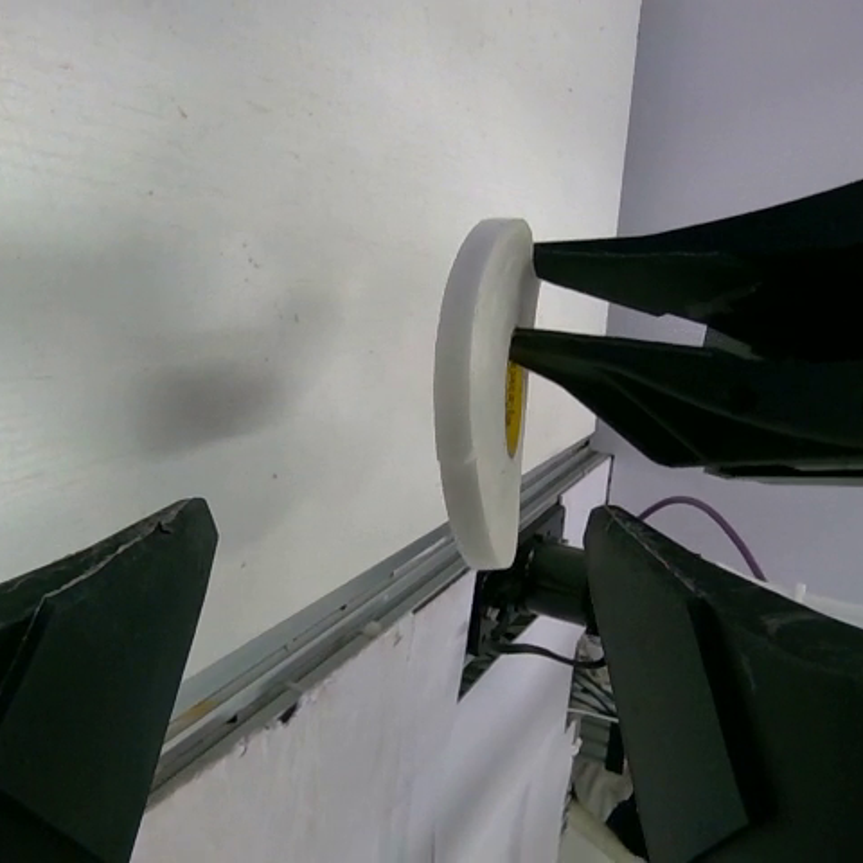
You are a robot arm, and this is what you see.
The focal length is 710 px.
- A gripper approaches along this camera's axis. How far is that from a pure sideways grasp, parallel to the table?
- 26 deg
